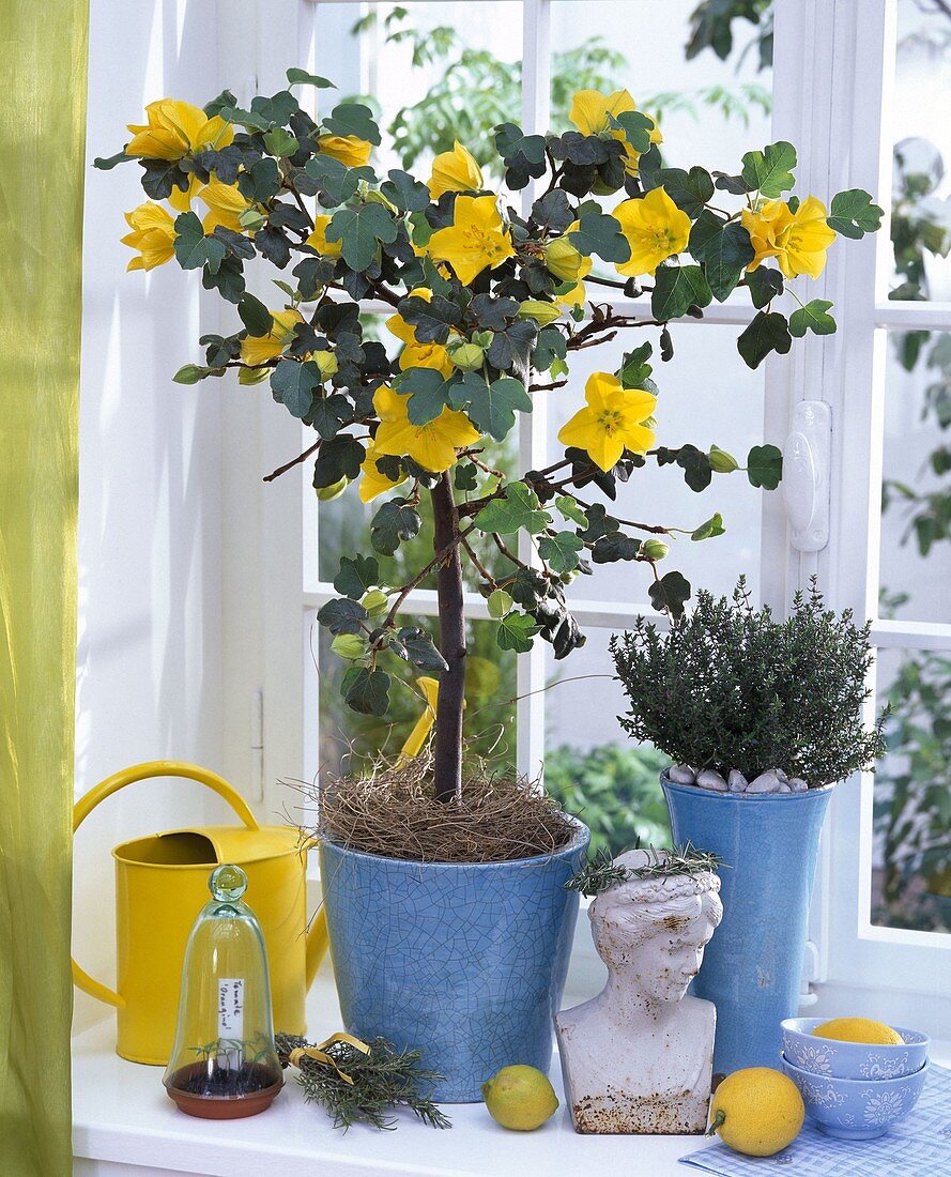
Say the depth of the white bust statue at (644,1008).
[1] 0.82 metres
[2] 1.68 metres
[3] 1.18 metres
[4] 0.58 metres
=> 2
How far off is the yellow watering can at (181,897) from whoever took this picture?
[1] 0.57 metres
[2] 1.80 metres
[3] 1.23 metres
[4] 0.83 metres
=> 2
Out of the blue metal pot at (752,908) and the spot at (170,728), which is closer in?
[1] the blue metal pot at (752,908)
[2] the spot at (170,728)
=> 1
Let me know the depth of the rosemary sprig at (366,1085).
[1] 0.66 metres
[2] 1.06 metres
[3] 1.71 metres
[4] 0.41 metres
=> 3
What's the straight distance from the glass dome cover at (224,1010) over to the spot at (170,728)?
[1] 0.55 metres
[2] 0.37 metres
=> 2
Depth estimate for the glass dome cover at (224,1010), please.
[1] 1.72 metres
[2] 3.64 metres
[3] 2.50 metres
[4] 5.29 metres
=> 1
